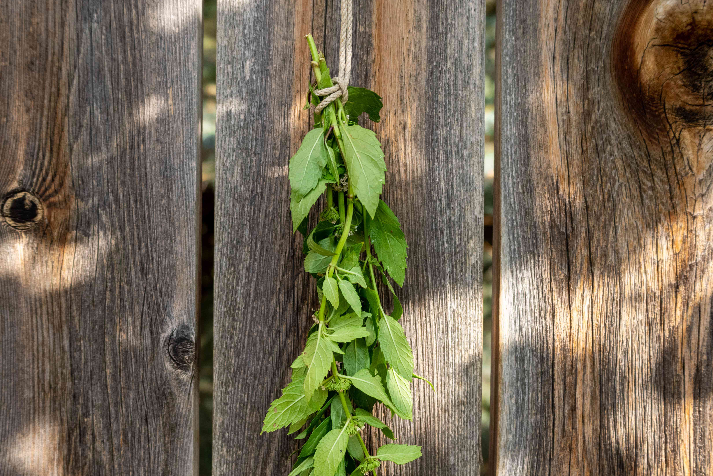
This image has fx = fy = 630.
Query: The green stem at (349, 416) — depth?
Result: 33.5 centimeters.
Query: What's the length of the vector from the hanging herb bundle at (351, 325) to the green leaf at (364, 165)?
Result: 8.3 centimeters.
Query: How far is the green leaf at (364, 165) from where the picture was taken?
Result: 32.1 centimeters.
